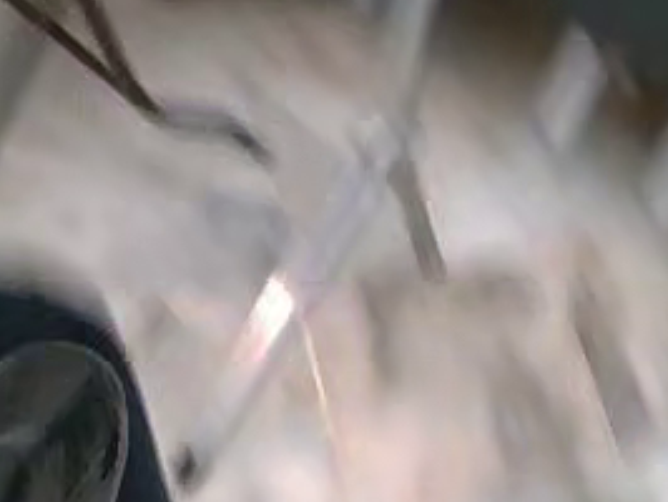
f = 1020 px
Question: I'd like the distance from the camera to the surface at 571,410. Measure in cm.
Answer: ~117.8 centimetres

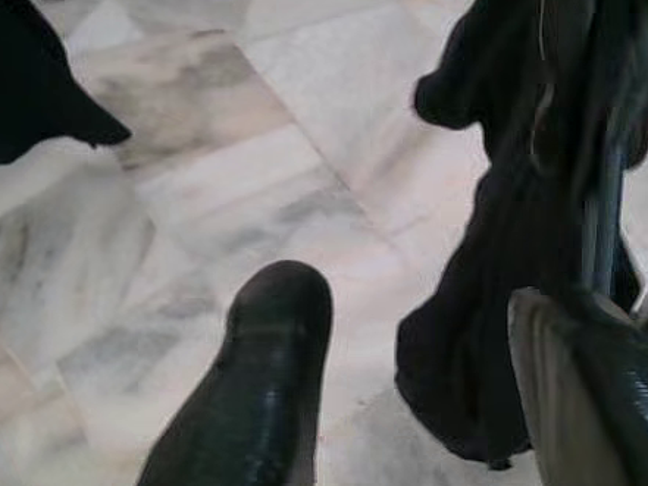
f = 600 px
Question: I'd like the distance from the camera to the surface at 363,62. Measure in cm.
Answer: ~117.1 centimetres

